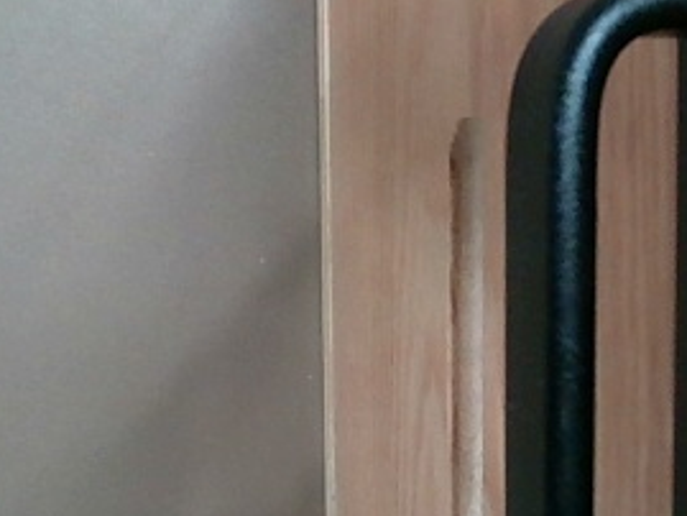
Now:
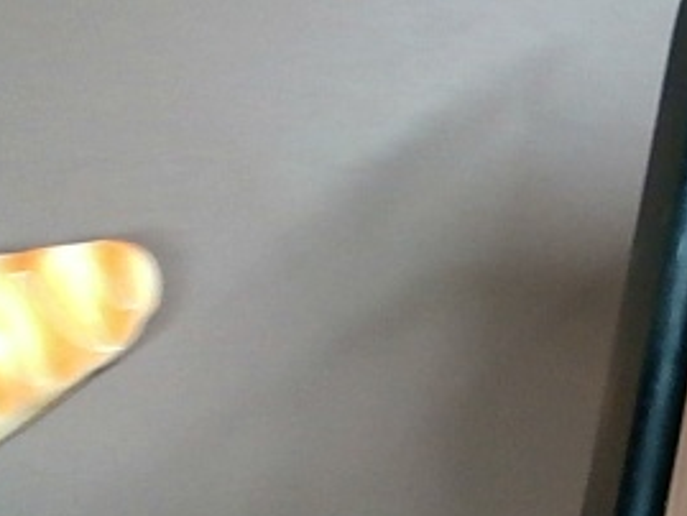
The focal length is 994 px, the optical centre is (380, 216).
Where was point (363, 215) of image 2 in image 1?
out of view
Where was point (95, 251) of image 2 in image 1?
out of view
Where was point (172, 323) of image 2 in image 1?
out of view
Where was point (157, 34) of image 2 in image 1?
out of view
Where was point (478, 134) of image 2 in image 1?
out of view
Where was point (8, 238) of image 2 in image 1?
out of view
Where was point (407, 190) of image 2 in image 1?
out of view
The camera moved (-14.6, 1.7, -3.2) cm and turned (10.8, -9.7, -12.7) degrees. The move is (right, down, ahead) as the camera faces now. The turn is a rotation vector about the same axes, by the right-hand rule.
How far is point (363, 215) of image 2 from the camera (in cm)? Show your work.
In image 1: out of view, so can't triangulate
Depth ≈ 38.1 cm
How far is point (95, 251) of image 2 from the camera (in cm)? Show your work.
In image 1: out of view, so can't triangulate
Depth ≈ 35.6 cm
